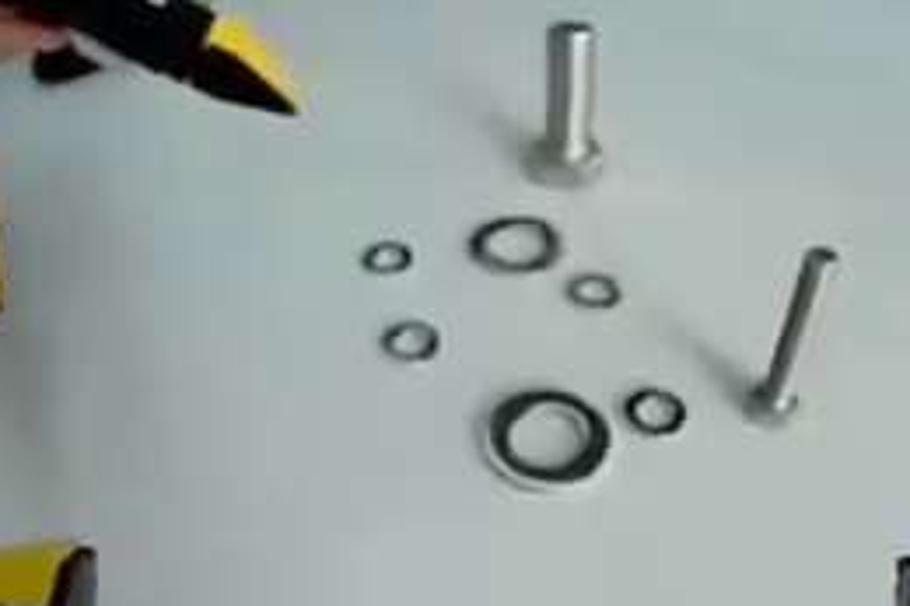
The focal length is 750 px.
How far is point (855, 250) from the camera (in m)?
0.27
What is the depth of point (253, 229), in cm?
29.3
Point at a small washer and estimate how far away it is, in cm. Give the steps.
Position in the image: (509, 243)
Opposite edges: (470, 245), (561, 245)
Span in the image = 561 - 470 = 91 px
True span ≈ 3.4 cm
Distance = focal length · true span / span in the image = 750 · 3.4 / 91 = 28.0 cm
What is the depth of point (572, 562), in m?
0.17
